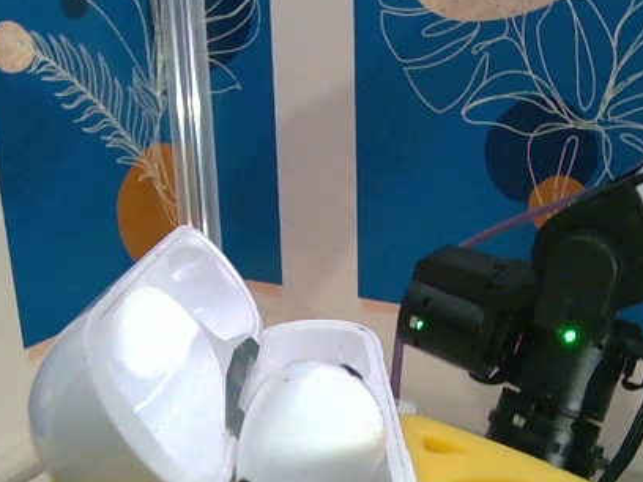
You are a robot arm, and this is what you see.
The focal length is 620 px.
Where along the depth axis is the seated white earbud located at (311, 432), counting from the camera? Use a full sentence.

The camera sees the seated white earbud located at (311, 432) at a depth of 0.062 m.

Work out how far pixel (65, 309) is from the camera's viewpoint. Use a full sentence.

In camera coordinates, pixel (65, 309) has a depth of 0.684 m.

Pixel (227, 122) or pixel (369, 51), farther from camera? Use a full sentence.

In terms of distance to the camera, between pixel (227, 122) and pixel (369, 51) the larger belongs to pixel (227, 122).

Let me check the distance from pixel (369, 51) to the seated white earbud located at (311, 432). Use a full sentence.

The straight-line distance between pixel (369, 51) and the seated white earbud located at (311, 432) is 0.672 m.

